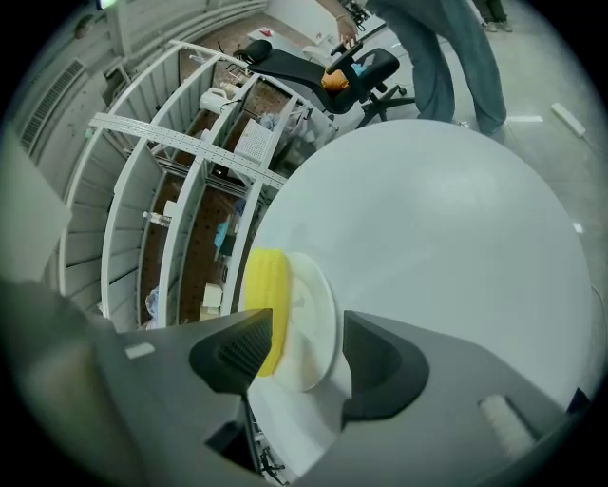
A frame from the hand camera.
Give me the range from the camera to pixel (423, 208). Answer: It's about 8.2 centimeters away.
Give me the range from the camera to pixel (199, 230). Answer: It's about 122.8 centimeters away.
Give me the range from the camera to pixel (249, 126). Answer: It's about 84.6 centimeters away.
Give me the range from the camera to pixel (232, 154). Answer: It's about 79.4 centimeters away.
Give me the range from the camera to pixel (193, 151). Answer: It's about 65.8 centimeters away.
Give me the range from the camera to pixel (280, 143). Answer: It's about 117.2 centimeters away.
